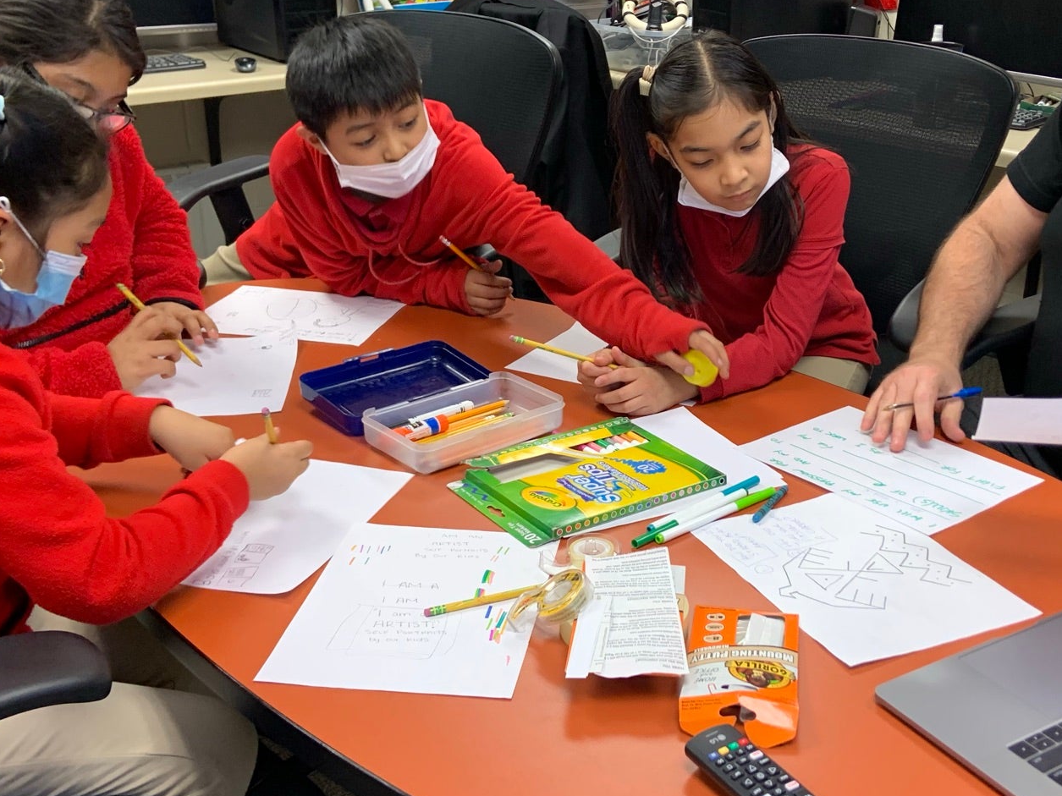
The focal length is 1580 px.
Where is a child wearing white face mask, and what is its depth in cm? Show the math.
Pixel: (422, 199)
Edges: (292, 132), (729, 370)
Apparent size = √((729 - 292)² + (370 - 132)²) = 498 px
Real size ≈ 60.1 cm
Distance from the camera = focal length · real size / apparent size = 1580 · 60.1 / 498 = 190.7 cm
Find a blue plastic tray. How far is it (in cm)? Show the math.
Pixel: (386, 381)
Edges: (306, 400), (477, 360)
Apparent size = √((477 - 306)² + (400 - 360)²) = 176 px
Real size ≈ 18.4 cm
Distance from the camera = focal length · real size / apparent size = 1580 · 18.4 / 176 = 165.2 cm
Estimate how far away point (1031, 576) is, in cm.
131.0
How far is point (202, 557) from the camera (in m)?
1.294
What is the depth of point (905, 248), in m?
2.046
